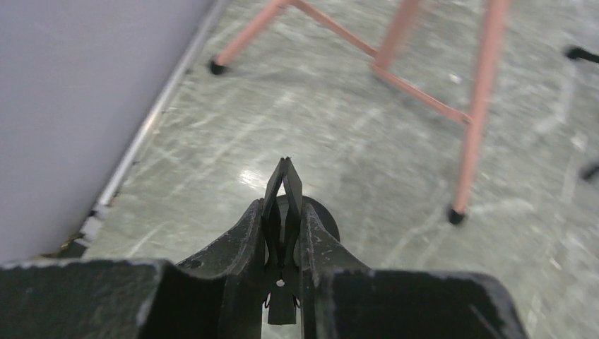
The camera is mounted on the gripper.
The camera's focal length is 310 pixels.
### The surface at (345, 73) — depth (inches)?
15.9 in or so.

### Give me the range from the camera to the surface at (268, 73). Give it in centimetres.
The depth is 40.3 cm.

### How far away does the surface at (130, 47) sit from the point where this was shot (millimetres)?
I'd say 340 mm.

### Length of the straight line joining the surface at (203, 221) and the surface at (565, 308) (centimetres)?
Looks like 43.5 cm.

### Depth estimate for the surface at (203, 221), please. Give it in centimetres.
That's 36.3 cm.

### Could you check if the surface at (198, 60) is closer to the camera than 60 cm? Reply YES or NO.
YES.

